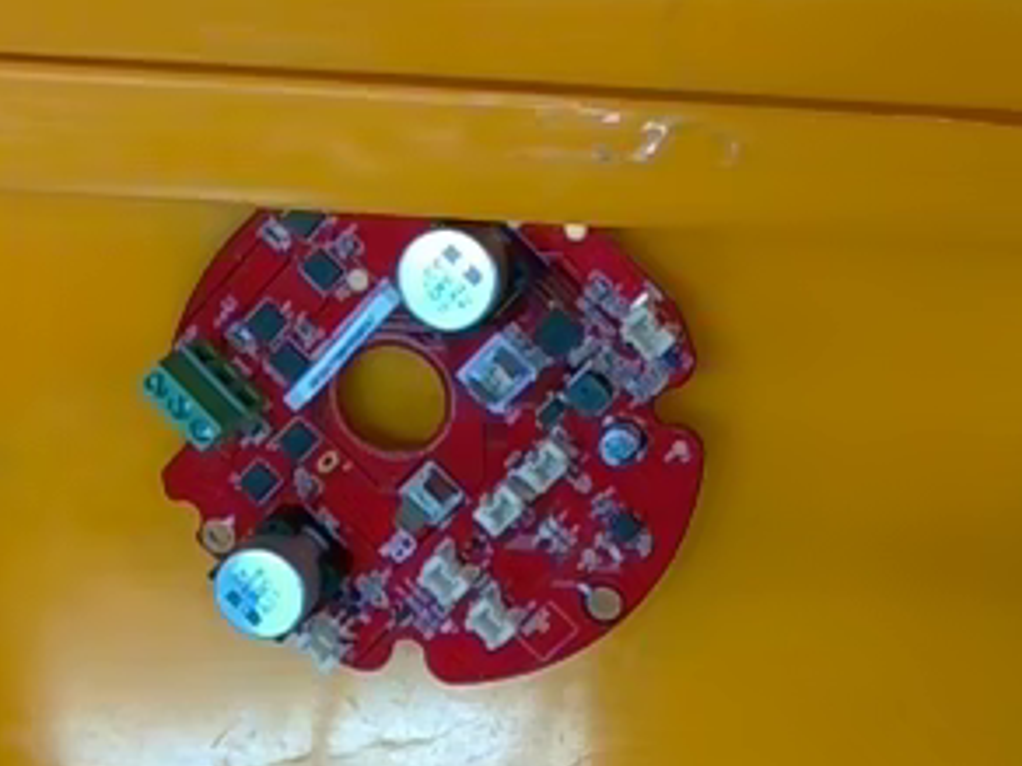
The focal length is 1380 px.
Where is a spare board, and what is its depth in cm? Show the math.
Position in the image: (425, 438)
Edge pixels: (184, 435), (701, 463)
Size in the image = √((701 − 184)² + (463 − 435)²) = 518 px
Actual size ≈ 8.5 cm
Depth = focal length × actual size / size in the image = 1380 × 8.5 / 518 = 22.6 cm
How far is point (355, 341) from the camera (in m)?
0.228
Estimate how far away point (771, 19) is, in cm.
15.0
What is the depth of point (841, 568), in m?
0.253
